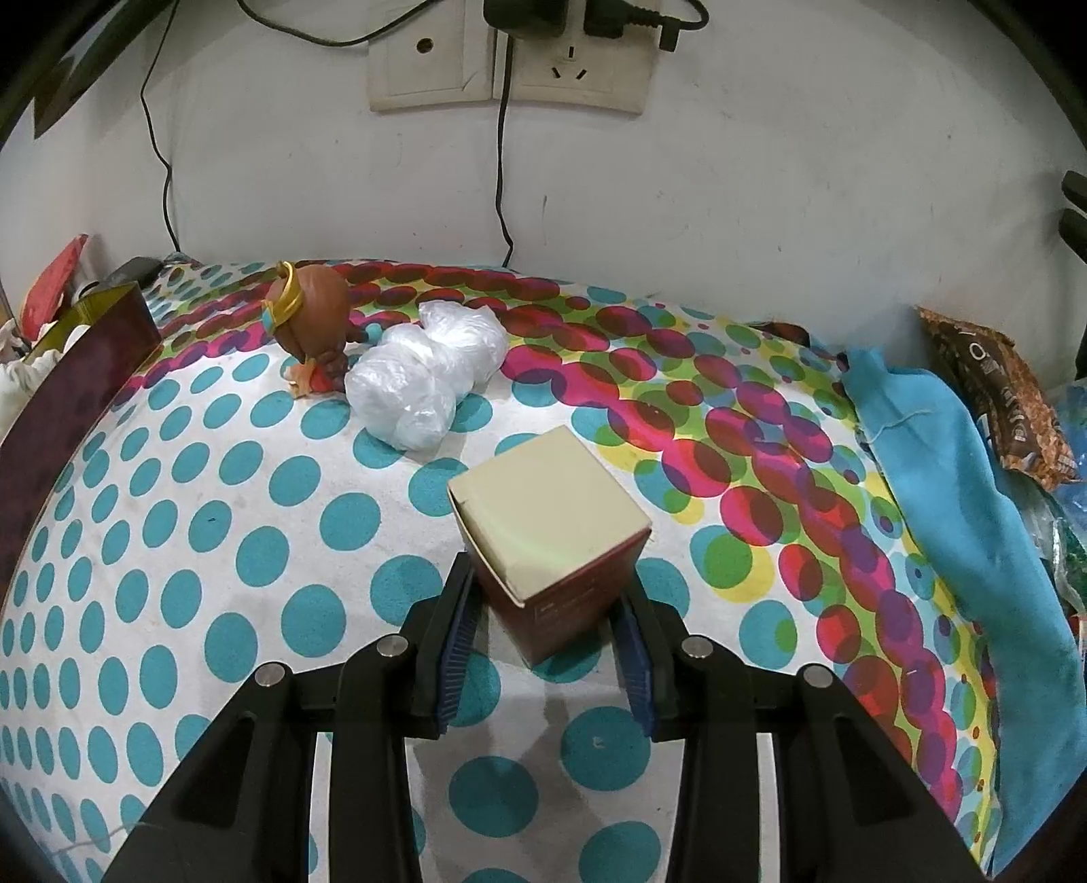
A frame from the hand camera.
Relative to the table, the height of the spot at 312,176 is 3 inches.
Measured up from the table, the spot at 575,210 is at 2 inches.
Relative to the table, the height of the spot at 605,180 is 3 inches.
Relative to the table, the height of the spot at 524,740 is 0 inches.
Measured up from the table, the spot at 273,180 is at 3 inches.
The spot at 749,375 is 0 inches above the table.
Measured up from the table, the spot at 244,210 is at 2 inches.
